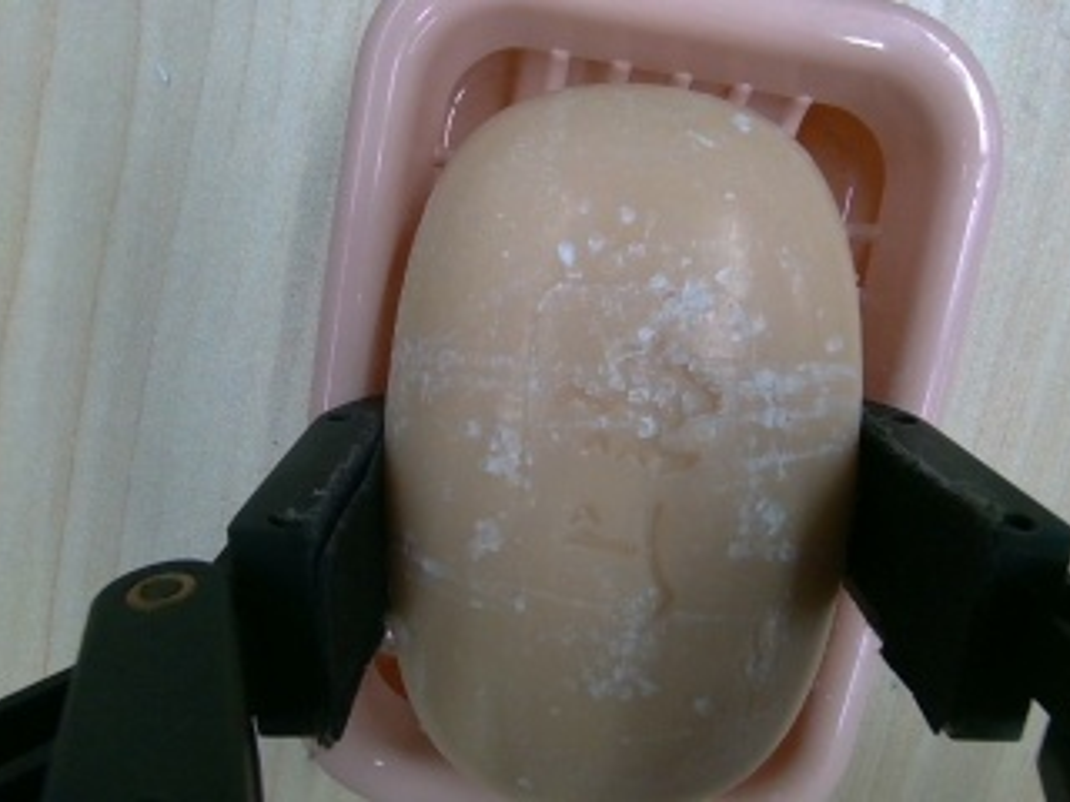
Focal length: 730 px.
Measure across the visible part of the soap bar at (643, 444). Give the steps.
True span: about 5.1 cm
Edges: (389, 444), (854, 444)
Apparent span = 854 - 389 = 465 px
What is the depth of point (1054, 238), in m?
0.126
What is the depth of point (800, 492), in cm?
7.7
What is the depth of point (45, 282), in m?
0.124
